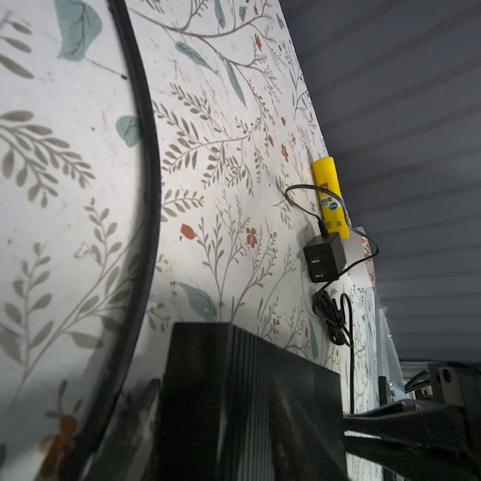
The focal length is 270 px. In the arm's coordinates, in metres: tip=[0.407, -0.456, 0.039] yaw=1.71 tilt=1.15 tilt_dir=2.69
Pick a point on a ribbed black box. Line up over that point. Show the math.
Ribbed black box: at (212, 433)
Going straight down, the gripper lands at: (211, 396)
Error right in the image ≈ -0.006 m
Error up in the image ≈ -0.008 m
Image right, in the arm's axes = (cos(yaw), sin(yaw)) = (cos(1.71), sin(1.71)) = (-0.139, 0.990)
Image up, in the arm's axes = (-sin(yaw), cos(yaw)) = (-0.990, -0.139)
Move = error right * image right + error up * image up = -0.006 * (-0.139, 0.990) + (-0.008) * (-0.990, -0.139) = (0.009, -0.005) m
Target = tip + move = (0.407, -0.456) + (0.009, -0.005) = (0.416, -0.461) m
Distance to move = sqrt(0.009^2 + (-0.005)^2) = 0.010 m
Already lined up (within 0.02 m)? 0.010 < 0.02, so yes
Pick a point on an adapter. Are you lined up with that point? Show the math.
Adapter: at (324, 253)
Going straight down, the gripper lands at: (211, 396)
Error right in the image ≈ 0.167 m
Error up in the image ≈ 0.097 m
Image right, in the arm's axes = (cos(yaw), sin(yaw)) = (cos(1.71), sin(1.71)) = (-0.139, 0.990)
Image up, in the arm's axes = (-sin(yaw), cos(yaw)) = (-0.990, -0.139)
Move = error right * image right + error up * image up = 0.167 * (-0.139, 0.990) + 0.097 * (-0.990, -0.139) = (-0.119, 0.152) m
Target = tip + move = (0.407, -0.456) + (-0.119, 0.152) = (0.288, -0.304) m
Distance to move = sqrt((-0.119)^2 + 0.152^2) = 0.193 m
Lined up (within 0.02 m)? 0.193 >= 0.02, so no
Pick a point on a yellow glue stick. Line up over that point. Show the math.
Yellow glue stick: at (324, 172)
Going straight down, the gripper lands at: (211, 396)
Error right in the image ≈ 0.218 m
Error up in the image ≈ 0.209 m
Image right, in the arm's axes = (cos(yaw), sin(yaw)) = (cos(1.71), sin(1.71)) = (-0.139, 0.990)
Image up, in the arm's axes = (-sin(yaw), cos(yaw)) = (-0.990, -0.139)
Move = error right * image right + error up * image up = 0.218 * (-0.139, 0.990) + 0.209 * (-0.990, -0.139) = (-0.237, 0.187) m
Target = tip + move = (0.407, -0.456) + (-0.237, 0.187) = (0.170, -0.269) m
Distance to move = sqrt((-0.237)^2 + 0.187^2) = 0.302 m
Already lined up (within 0.02 m)? 0.302 >= 0.02, so no
